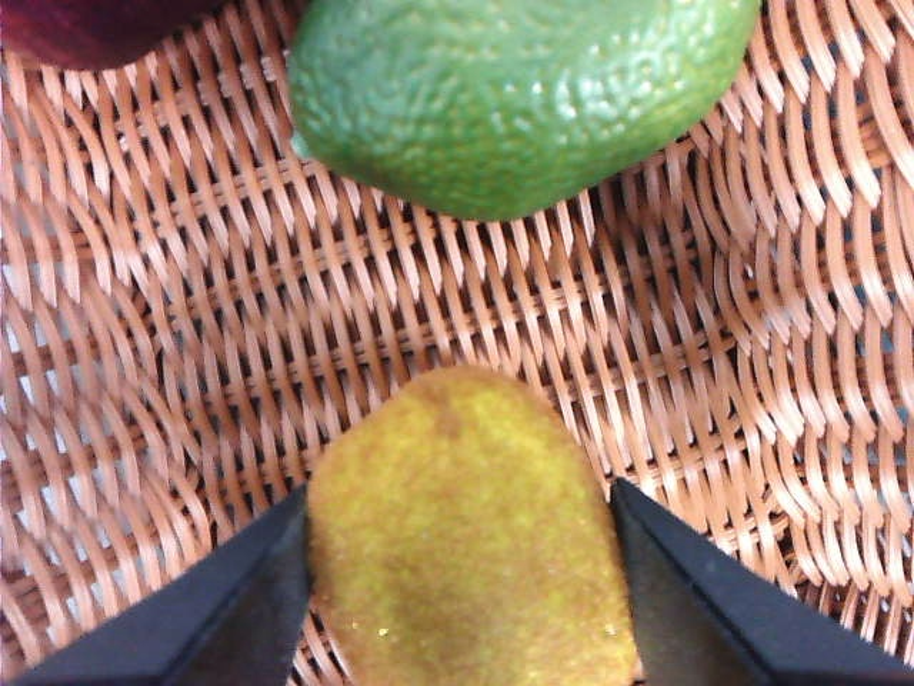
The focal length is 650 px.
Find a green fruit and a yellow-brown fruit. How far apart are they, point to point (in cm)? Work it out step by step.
Green fruit: at (513, 85), depth ≈ 10.2 cm
Yellow-brown fruit: at (464, 542), depth ≈ 10.0 cm
Difference across the image ≈ 7.2 cm
Depth difference = 10.2 - 10.0 = 0.2 cm
Straight-line distance = √(difference across the image² + depth difference²) = √(7.2² + 0.2²) = 7.2 cm
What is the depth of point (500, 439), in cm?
10.5
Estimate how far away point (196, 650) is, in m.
0.07
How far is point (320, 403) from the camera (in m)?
0.16
